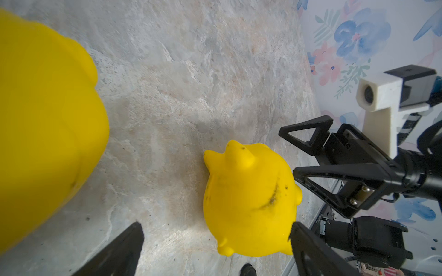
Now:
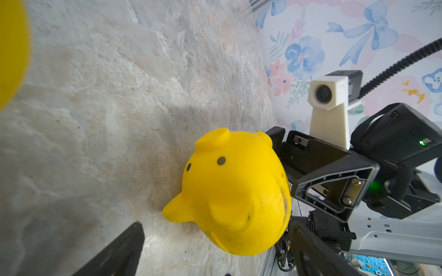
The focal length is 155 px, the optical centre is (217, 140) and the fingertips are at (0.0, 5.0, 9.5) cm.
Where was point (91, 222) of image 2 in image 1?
[143, 212]
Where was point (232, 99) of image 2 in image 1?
[260, 103]
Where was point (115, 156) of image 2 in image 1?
[157, 168]
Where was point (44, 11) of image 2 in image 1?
[113, 77]
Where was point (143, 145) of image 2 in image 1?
[176, 158]
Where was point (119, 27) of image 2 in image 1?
[158, 69]
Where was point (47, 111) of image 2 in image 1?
[118, 143]
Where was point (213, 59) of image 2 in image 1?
[240, 67]
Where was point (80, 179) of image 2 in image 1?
[137, 184]
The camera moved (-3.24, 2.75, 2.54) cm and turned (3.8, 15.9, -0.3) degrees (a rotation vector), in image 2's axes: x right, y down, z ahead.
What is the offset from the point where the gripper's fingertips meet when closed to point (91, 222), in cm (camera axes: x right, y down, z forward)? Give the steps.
In image 1: (143, 212)
Lens distortion: small, but non-square pixels can throw off triangulation
Estimated depth ≈ 10.0 cm
Right of the camera ≈ -8.2 cm
Down from the camera ≈ 5.0 cm
Offset = (right, down, depth) - fingertips = (-8.2, 5.0, 10.0) - (0.0, 5.0, 9.5) = (-8.2, 0.0, 0.5) cm
Between the fingers? no
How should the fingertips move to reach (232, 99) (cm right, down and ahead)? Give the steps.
In image 1: (260, 103)
Lens distortion: small
Without the rotation = (260, 103) rotated by (-3.8, -15.9, 0.3) degrees = (216, 115)
Shift in x = 216 - 232 = -16 px
Pixels from centre = 216 - 217 = -1 px
Depth = (focal length · move right - pixels from centre · move ahead) / shift = (155 · (-3.24) - (-1) · 2.54) / (-16) = (-502.2 - (-2.54)) / (-16) = -499.66 / (-16) = 31.2 cm
Right of the camera ≈ 2.9 cm
Down from the camera ≈ -7.7 cm
Offset = (right, down, depth) - fingertips = (2.9, -7.7, 31.2) - (0.0, 5.0, 9.5) = (2.9, -12.7, 21.7) cm
Between the fingers? no
